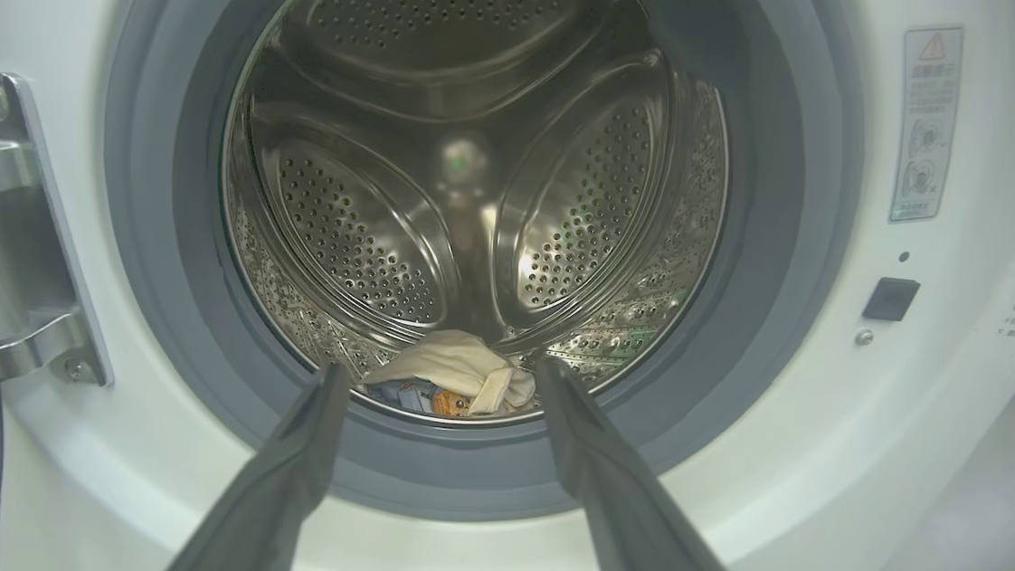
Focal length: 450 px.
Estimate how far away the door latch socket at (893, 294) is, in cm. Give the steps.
True size ≈ 2.2 cm
Endpoints: (880, 319), (901, 279)
Size in pixels = √((901 − 880)² + (319 − 279)²) = 45 px
Distance from the camera = focal length × true size / size in pixels = 450 × 2.2 / 45 = 22.0 cm
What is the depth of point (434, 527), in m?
0.283
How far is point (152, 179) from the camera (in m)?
0.178
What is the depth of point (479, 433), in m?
0.313
